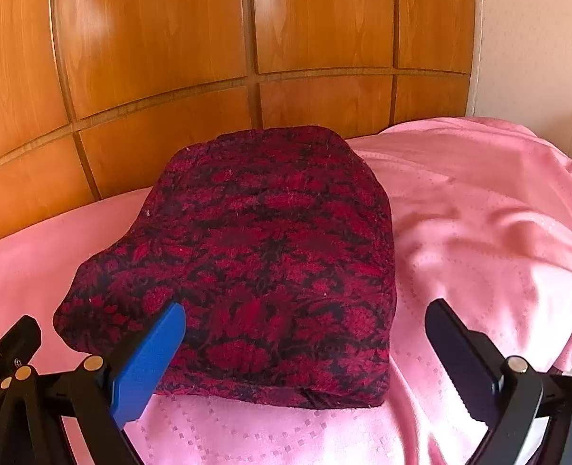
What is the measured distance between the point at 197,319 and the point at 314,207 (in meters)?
0.102

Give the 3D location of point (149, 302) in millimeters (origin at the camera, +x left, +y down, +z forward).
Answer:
(75, 38, 146)

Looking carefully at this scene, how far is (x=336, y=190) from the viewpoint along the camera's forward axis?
20.7 centimetres

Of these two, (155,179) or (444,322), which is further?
(155,179)

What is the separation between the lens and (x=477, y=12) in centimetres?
57.0

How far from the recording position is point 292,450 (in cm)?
15.6

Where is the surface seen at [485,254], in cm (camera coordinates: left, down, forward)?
(-23.3, 2.9, 28.8)

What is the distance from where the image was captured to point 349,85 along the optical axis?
0.620m

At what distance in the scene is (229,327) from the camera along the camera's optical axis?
0.139 meters

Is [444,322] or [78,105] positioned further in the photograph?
[78,105]

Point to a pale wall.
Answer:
[565, 22]

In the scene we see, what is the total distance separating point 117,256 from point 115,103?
0.439 m

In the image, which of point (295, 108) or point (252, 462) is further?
point (295, 108)

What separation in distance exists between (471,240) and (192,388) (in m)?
0.337

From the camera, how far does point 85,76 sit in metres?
0.388

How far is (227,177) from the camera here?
21.4 centimetres

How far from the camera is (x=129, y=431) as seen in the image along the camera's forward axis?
0.164 meters

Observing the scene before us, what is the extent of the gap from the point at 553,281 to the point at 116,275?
0.433m
